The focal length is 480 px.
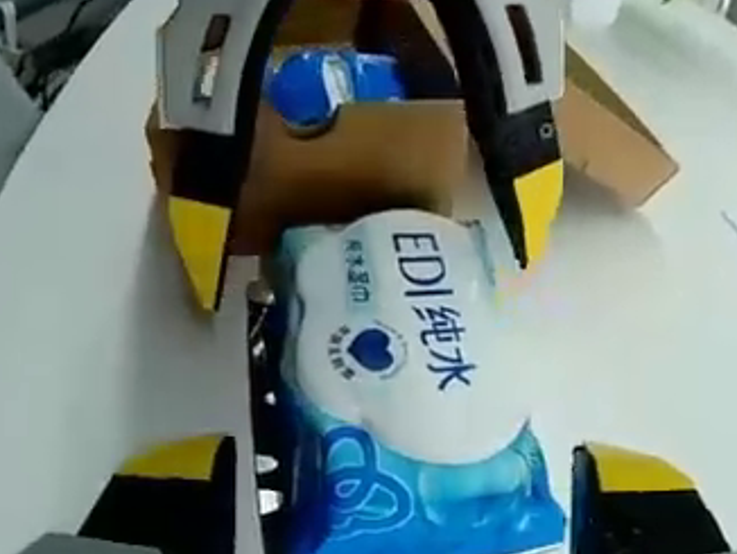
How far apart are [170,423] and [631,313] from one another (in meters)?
0.248

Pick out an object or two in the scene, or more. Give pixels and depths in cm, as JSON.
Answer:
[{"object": "round white table", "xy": [699, 387], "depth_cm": 20.9}, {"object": "brown cardboard shoe box", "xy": [360, 150], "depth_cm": 21.8}]

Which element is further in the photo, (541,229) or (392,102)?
(392,102)

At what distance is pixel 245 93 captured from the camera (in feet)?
0.413

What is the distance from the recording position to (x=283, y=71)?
11.77 inches

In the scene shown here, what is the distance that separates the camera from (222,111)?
0.413ft

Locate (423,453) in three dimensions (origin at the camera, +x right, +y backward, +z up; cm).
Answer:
(1.5, -13.0, -5.1)

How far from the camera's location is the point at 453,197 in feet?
0.819

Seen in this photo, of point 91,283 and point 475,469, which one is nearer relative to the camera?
point 475,469

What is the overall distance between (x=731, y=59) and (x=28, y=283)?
91.6 cm

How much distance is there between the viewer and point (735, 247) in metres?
0.277

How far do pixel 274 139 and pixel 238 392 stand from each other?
117 millimetres

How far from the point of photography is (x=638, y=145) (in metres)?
0.230

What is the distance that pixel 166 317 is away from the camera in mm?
235

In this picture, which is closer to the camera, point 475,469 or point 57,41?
point 475,469

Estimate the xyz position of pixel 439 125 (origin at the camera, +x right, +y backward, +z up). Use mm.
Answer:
(33, -213, 71)

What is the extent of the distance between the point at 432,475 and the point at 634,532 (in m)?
0.071

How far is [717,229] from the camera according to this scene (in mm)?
288
